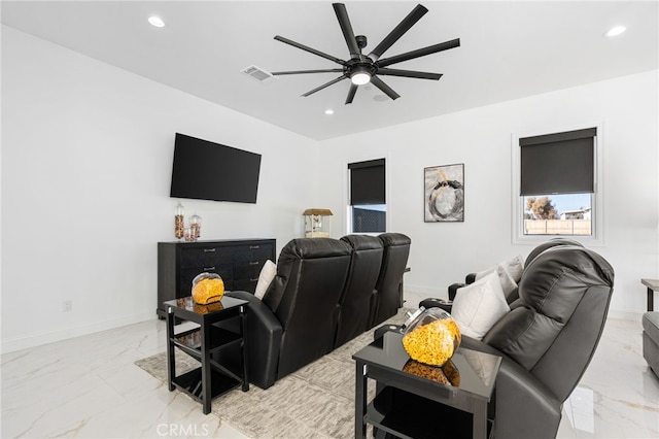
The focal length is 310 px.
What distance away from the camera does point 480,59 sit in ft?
10.9

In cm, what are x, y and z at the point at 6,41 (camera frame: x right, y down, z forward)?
(-298, -164, 285)

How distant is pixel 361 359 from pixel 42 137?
12.2 feet

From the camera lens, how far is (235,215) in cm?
493

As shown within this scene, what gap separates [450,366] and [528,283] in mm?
538

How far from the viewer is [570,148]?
4074 millimetres

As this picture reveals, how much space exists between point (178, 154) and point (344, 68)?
99.1 inches

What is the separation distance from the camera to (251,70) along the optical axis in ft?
11.8

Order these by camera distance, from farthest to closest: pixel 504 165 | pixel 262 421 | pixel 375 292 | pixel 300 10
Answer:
pixel 504 165 > pixel 375 292 > pixel 300 10 > pixel 262 421

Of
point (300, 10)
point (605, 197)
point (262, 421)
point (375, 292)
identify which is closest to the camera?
point (262, 421)

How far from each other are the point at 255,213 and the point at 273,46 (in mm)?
2810

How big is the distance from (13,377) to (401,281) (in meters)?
3.69

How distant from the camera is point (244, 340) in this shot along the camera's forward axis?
81.9 inches

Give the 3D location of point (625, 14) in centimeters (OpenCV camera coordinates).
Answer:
(252, -174, 262)

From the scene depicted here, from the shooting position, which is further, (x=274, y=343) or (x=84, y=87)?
(x=84, y=87)

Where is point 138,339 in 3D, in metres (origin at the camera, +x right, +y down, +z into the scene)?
(-1.93, 1.21, 3.12)

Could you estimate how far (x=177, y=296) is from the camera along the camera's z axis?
141 inches

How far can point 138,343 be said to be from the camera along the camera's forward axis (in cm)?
301

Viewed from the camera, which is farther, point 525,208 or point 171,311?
point 525,208

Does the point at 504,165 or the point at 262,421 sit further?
the point at 504,165

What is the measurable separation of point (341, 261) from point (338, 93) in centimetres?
288

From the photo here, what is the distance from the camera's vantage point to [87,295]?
331cm

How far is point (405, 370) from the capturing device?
1126mm
